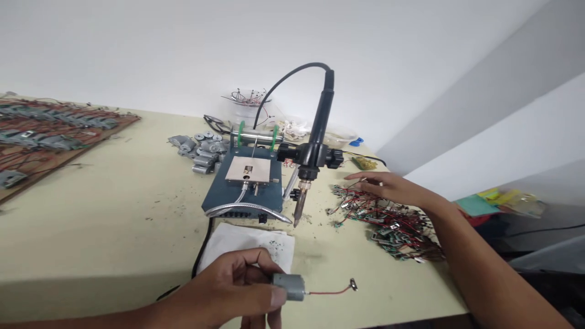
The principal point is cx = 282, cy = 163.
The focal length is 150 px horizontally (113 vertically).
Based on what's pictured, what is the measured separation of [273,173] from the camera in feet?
0.81

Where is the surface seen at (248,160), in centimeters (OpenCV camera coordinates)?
(-5.7, -0.7, 25.5)

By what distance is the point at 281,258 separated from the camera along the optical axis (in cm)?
21.8

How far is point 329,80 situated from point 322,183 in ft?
0.94

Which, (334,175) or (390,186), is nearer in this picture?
(390,186)

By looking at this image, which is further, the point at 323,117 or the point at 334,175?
the point at 334,175

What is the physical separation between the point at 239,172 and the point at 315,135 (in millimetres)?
139

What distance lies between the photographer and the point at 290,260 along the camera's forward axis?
219mm

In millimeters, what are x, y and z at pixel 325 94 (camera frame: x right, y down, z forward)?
(43, -91, 149)

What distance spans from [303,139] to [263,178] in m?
0.33

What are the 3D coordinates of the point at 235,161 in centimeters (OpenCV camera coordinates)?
(-7.7, -0.2, 24.8)

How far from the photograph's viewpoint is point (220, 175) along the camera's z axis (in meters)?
0.25

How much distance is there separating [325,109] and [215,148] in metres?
0.26

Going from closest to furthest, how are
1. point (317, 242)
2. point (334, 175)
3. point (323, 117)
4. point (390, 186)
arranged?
point (323, 117)
point (317, 242)
point (390, 186)
point (334, 175)

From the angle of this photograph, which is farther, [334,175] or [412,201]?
[334,175]

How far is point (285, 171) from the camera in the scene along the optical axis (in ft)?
1.24

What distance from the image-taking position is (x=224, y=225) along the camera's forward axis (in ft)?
0.80

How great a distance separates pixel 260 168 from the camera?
0.24 m

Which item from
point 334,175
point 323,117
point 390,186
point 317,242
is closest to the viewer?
point 323,117

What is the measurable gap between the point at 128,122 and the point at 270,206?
515 mm

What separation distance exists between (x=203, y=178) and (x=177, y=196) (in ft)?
0.20

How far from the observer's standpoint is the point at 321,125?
0.496 feet

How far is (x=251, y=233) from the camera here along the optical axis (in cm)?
23.5
